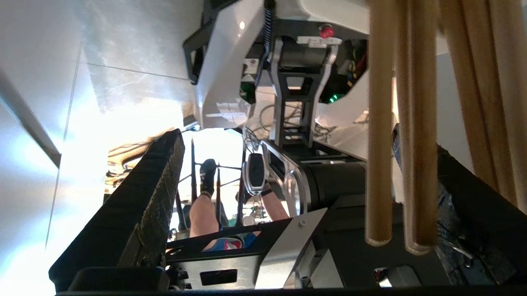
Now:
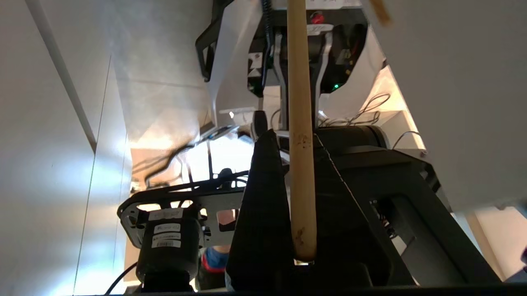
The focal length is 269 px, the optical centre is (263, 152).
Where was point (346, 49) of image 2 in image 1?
[350, 60]
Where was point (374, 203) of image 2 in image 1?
[379, 270]
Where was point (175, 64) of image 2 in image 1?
[158, 54]
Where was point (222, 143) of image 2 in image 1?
[207, 133]
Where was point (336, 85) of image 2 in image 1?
[334, 96]
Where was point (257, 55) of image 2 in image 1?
[253, 61]
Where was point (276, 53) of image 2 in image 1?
[275, 59]
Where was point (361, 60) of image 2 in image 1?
[366, 75]
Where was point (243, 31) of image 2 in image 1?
[240, 38]
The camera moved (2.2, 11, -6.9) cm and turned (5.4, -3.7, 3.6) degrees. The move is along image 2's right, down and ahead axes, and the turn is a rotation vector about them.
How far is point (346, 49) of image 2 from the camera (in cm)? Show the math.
Match in image 1: (350, 60)
Lens distortion: small
Corrected for the turn = (350, 60) rotated by (-5.4, 3.7, -3.6) degrees = (362, 80)
Disparity in y = 80 - 49 = 31 px
Pixels from centre = 80 - 152 = -72 px
Depth = (focal length · move down - pixels from centre · move ahead) / disparity = (269 · 11 - (-72) · (-6.9)) / 31 = (2959 - 496.8) / 31 = 2462.2 / 31 = 79.4 cm
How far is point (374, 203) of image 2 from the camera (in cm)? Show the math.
Match in image 1: (379, 270)
Lens distortion: small
Corrected for the turn = (379, 270) rotated by (-5.4, 3.7, -3.6) degrees = (415, 297)
Disparity in y = 297 - 203 = 94 px
Pixels from centre = 297 - 152 = 145 px
Depth = (focal length · move down - pixels from centre · move ahead) / disparity = (269 · 11 - 145 · (-6.9)) / 94 = (2959 - (-1000.5)) / 94 = 3959.5 / 94 = 42.1 cm
